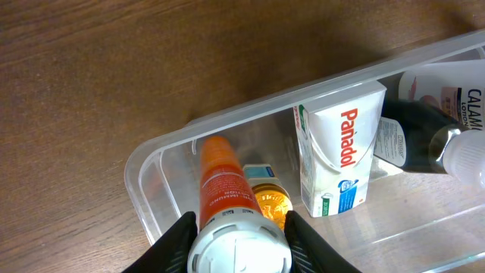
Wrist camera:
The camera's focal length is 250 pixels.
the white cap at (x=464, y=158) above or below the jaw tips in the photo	above
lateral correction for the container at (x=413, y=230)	right
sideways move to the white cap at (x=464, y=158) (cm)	right: 11.7
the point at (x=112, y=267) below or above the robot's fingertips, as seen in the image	below
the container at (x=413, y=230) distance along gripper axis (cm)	12.3
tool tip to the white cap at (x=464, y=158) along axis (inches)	1.6
